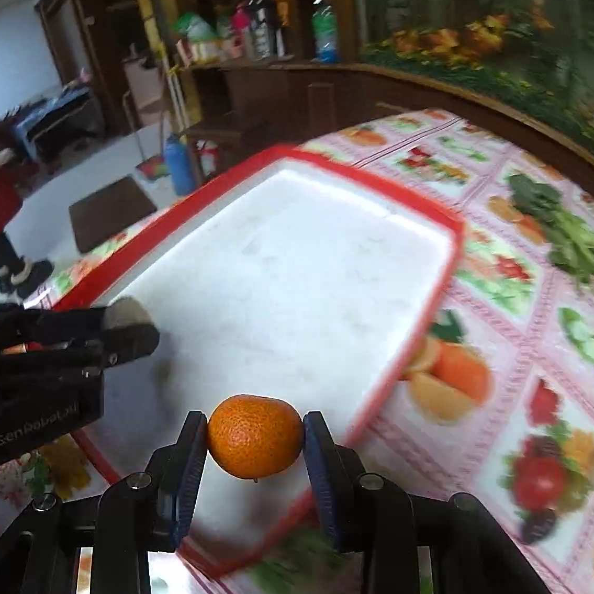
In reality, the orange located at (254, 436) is 3 cm wide.
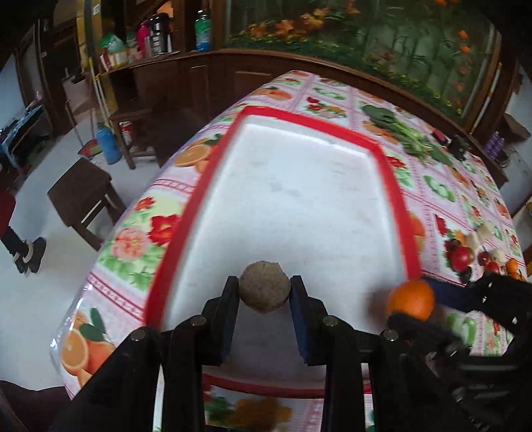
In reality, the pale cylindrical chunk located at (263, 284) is 3 cm wide.
